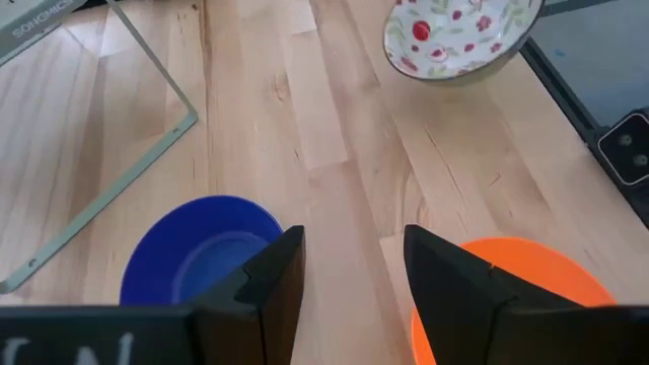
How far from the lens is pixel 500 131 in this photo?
295 mm

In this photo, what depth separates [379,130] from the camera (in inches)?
12.21

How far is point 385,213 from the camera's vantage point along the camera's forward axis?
271mm

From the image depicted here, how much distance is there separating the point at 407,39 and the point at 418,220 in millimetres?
156

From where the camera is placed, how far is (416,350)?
7.23 inches

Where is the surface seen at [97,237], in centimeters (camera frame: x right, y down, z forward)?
(-20.6, 4.7, 29.3)

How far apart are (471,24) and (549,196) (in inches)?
6.08

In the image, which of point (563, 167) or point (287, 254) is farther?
point (563, 167)

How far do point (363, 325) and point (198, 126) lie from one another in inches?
9.86

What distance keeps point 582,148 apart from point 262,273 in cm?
31.4

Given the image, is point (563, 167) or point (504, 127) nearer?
point (563, 167)

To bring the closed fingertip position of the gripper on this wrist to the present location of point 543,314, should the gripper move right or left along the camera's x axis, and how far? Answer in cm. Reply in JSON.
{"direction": "right", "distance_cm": 2.1}

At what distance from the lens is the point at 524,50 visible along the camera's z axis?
335mm

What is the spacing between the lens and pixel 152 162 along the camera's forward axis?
1.063 feet

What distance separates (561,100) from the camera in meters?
0.302

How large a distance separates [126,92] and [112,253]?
19.6 centimetres

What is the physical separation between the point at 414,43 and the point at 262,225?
20.1 centimetres

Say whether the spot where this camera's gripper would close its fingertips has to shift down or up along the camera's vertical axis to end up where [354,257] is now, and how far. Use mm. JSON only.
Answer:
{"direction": "down", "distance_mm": 37}

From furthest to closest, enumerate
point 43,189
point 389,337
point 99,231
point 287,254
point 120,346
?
point 43,189 → point 99,231 → point 389,337 → point 287,254 → point 120,346

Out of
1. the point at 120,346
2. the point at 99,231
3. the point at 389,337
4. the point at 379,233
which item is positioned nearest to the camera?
the point at 120,346

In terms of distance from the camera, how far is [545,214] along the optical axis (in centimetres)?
25.5

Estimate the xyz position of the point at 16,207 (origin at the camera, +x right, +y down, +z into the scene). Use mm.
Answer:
(-305, 22, 320)

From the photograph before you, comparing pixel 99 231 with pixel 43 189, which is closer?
pixel 99 231

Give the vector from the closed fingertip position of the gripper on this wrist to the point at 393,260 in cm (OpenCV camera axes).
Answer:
(4.1, 3.8, 14.3)

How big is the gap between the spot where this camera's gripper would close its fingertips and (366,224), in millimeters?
161

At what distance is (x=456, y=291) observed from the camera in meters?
0.071

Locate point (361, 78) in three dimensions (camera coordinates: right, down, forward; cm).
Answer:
(3.6, -11.2, 34.3)
